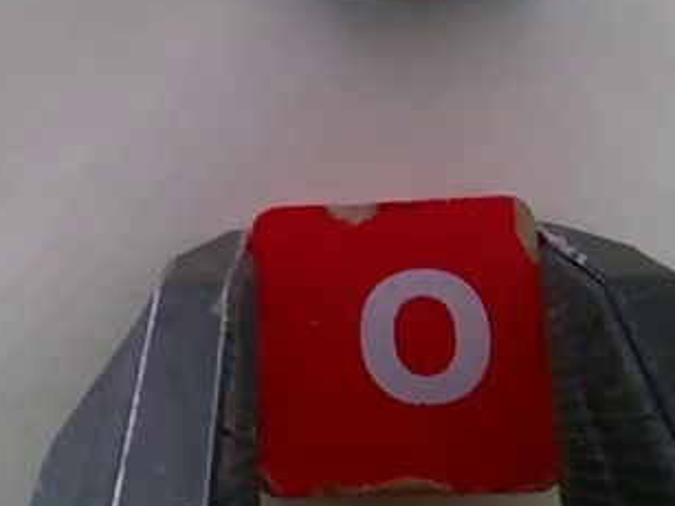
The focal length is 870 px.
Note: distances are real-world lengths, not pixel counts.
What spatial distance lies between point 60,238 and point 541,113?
5.9cm

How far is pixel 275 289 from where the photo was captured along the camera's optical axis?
0.326 ft

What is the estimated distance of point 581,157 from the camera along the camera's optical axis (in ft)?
0.340

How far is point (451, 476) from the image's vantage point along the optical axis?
3.63 inches

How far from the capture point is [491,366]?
96mm

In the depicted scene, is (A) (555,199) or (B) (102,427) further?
(A) (555,199)

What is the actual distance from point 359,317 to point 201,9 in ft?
0.143

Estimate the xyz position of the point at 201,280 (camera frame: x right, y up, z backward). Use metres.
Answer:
(-0.014, -0.003, -0.089)

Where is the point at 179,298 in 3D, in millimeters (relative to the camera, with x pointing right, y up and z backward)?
(-16, -4, -85)

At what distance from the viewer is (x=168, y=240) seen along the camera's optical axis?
0.326 feet

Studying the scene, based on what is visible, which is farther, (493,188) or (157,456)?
(493,188)

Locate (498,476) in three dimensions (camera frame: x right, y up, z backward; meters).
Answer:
(0.016, -0.023, -0.092)

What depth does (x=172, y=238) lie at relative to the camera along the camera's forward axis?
0.100 metres

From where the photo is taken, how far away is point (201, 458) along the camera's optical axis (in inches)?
2.56

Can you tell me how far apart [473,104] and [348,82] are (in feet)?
0.050

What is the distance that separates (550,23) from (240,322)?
0.055 meters

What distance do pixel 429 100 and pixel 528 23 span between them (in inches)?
0.66

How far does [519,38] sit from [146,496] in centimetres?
7.3

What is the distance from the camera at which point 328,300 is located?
0.323 feet

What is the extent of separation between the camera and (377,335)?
97 mm
